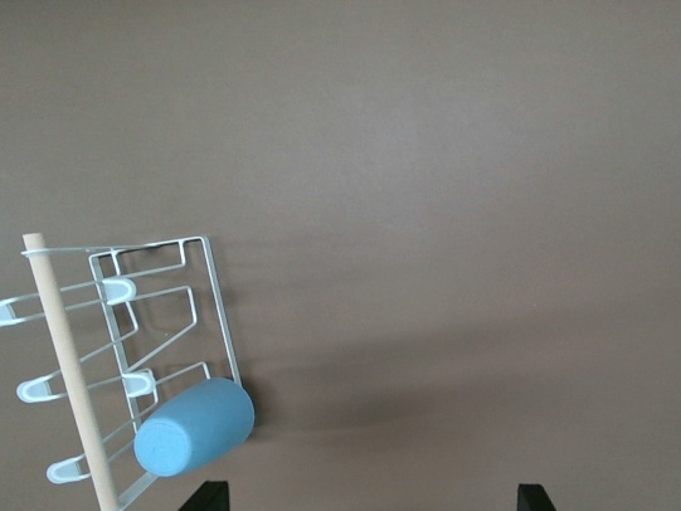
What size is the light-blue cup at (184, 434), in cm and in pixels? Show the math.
True size ≈ 12.2 cm
Edges: (138, 462), (249, 396)
Size in pixels = √((249 − 138)² + (462 − 396)²) = 129 px
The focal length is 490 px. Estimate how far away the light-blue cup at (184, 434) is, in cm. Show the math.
Depth = focal length × true size ÷ size in pixels = 490 × 12.2 ÷ 129 = 46.3 cm
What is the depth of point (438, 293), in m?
0.544
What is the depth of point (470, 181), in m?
0.524
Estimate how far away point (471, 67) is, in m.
0.505
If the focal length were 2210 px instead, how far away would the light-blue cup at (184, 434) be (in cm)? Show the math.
Depth = focal length × true size ÷ size in pixels = 2210 × 12.2 ÷ 129 = 209.0 cm
